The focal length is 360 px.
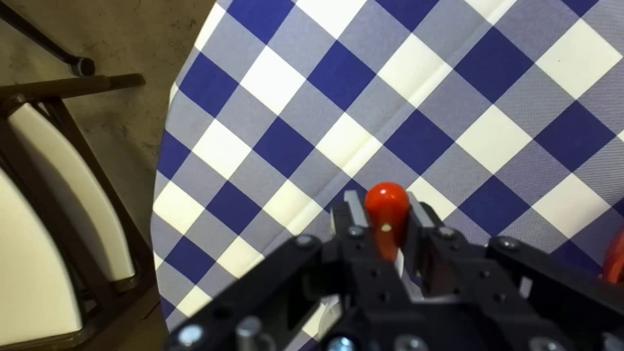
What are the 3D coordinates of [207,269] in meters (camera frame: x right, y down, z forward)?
(-0.111, 0.101, 0.385)

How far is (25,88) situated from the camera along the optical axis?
0.851 metres

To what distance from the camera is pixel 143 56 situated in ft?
4.112

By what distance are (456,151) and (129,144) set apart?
1.358 metres

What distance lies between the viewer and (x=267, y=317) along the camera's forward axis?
0.092 metres

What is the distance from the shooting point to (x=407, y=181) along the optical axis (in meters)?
0.317

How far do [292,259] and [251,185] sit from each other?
24.3cm

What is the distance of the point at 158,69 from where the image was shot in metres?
1.258

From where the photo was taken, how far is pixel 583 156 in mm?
286

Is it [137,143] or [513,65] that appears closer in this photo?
[513,65]

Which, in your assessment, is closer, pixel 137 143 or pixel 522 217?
pixel 522 217

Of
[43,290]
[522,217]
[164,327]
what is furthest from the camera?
[164,327]

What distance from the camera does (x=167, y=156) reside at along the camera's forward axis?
13.98 inches

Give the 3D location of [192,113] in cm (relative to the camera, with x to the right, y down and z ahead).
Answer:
(-11.1, -5.8, 33.6)

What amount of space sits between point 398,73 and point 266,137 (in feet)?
0.419

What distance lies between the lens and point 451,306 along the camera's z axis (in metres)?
0.096

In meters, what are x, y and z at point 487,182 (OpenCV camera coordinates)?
(0.150, 0.006, 0.305)

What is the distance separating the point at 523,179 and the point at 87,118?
1.516 metres

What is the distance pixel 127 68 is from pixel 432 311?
143.7cm

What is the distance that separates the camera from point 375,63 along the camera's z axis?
29.3cm

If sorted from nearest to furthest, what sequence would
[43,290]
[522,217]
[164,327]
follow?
[522,217]
[43,290]
[164,327]

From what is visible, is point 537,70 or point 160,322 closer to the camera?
point 537,70

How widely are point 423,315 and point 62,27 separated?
1.599 meters
